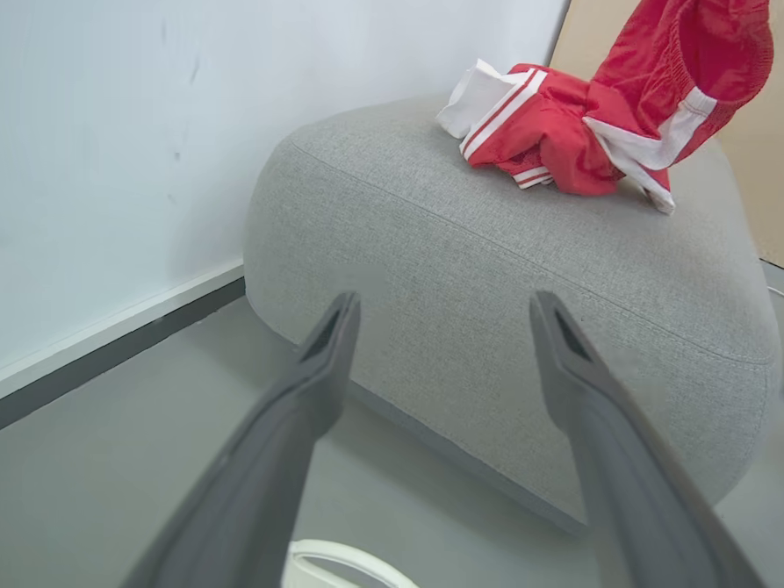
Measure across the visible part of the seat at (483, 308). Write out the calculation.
Real size ≈ 52.0 cm
Opposite edges: (243, 266), (782, 360)
Apparent size = sqrt((782 - 243)^2 + (360 - 266)^2) = 547 px
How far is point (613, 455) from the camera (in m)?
0.075
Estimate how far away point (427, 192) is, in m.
0.386
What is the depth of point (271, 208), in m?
0.423
